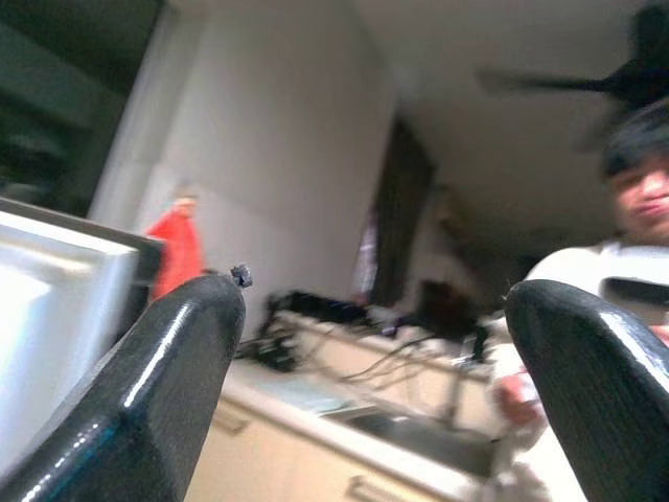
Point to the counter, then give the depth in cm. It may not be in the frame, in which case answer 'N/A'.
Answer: column 301, row 419, 108.5cm
